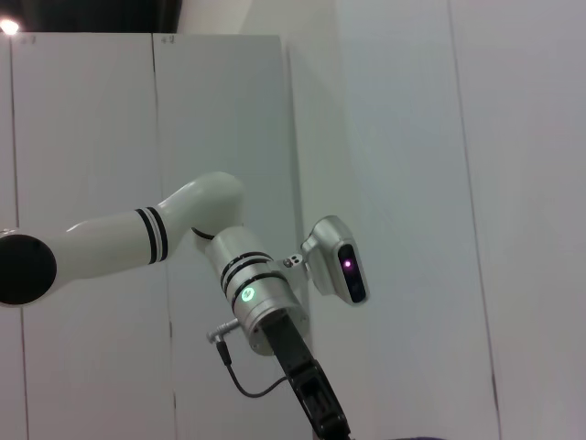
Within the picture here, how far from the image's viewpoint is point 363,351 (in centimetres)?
103.0

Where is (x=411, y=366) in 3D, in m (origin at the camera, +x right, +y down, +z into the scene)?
(0.177, 0.227, 0.874)

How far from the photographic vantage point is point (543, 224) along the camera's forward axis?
610 mm

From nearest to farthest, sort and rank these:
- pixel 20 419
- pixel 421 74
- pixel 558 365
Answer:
pixel 558 365 < pixel 421 74 < pixel 20 419

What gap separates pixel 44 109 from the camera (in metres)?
1.33

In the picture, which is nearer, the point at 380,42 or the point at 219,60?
the point at 380,42

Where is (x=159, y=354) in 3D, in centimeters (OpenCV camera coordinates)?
(-32.9, 31.3, 131.6)

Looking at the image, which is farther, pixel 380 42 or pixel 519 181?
pixel 380 42

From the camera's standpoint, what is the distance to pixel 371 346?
1001 mm

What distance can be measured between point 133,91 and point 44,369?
2.256ft

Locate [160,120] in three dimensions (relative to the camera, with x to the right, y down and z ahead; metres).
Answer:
(-0.338, -0.247, 1.360)

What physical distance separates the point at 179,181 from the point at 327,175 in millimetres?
393

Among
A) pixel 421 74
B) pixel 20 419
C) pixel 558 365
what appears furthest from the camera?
pixel 20 419

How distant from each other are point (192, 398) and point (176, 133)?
638 mm

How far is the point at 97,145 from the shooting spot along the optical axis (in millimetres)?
1333

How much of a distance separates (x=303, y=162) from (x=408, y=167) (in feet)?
1.60

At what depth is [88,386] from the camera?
1300 millimetres

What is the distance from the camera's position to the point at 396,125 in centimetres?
88.7

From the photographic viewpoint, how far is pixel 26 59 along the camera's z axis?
4.374 feet

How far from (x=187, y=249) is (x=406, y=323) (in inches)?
25.29

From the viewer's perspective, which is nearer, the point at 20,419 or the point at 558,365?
the point at 558,365

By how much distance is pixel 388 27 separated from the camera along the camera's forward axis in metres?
0.90

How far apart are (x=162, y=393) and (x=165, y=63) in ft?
2.62
